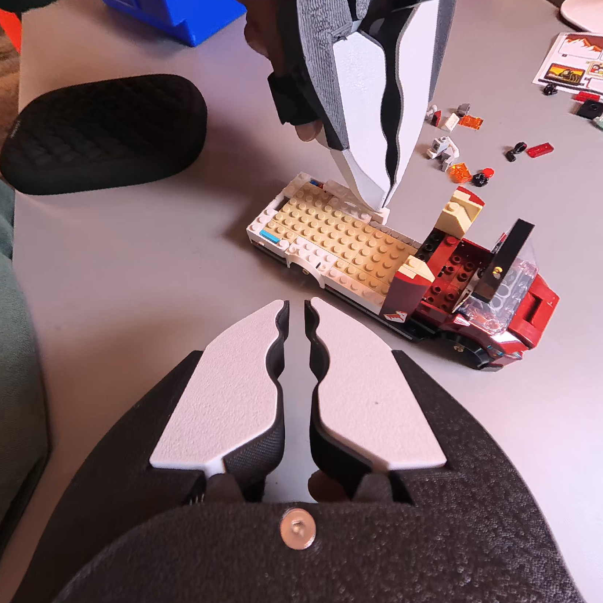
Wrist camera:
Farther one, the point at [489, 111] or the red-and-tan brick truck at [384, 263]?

The point at [489, 111].

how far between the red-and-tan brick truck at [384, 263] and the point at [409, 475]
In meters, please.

0.143 meters.

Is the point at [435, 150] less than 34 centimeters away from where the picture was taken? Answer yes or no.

Yes.

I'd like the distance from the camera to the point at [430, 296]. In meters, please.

0.166 meters.

